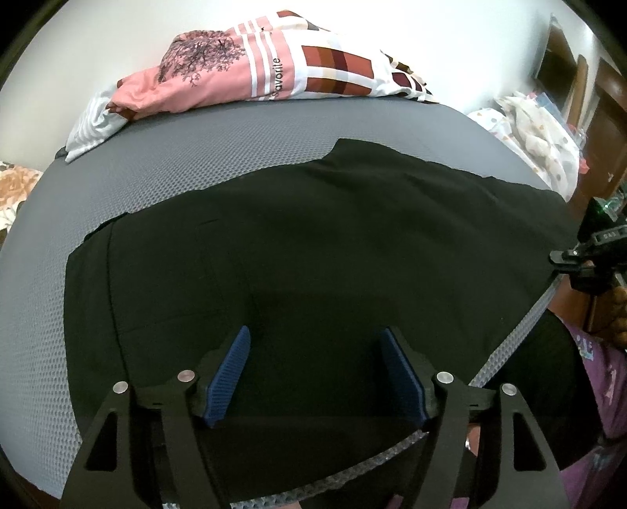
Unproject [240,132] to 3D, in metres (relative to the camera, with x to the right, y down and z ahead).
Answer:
(-0.098, -0.173, 0.273)

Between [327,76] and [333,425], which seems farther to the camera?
[327,76]

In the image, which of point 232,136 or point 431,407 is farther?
point 232,136

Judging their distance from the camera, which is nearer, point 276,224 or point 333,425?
point 333,425

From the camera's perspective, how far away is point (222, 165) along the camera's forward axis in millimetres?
225

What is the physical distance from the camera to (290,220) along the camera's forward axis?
15.9 centimetres

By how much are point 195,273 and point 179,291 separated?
14 mm

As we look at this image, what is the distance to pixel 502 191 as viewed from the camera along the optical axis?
24.8 centimetres

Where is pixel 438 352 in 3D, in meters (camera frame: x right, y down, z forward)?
(0.074, 0.053, 0.123)

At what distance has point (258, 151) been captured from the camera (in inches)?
9.67

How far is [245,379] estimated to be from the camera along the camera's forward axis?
10.6cm

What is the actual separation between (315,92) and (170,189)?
12.84 inches

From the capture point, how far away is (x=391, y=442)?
0.094 m

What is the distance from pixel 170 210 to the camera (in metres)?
0.146

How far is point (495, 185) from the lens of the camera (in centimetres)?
25.2

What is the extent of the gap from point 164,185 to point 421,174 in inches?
10.31

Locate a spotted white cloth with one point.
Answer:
(537, 133)

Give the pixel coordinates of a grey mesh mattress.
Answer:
[165,165]

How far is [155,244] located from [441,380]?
0.556ft
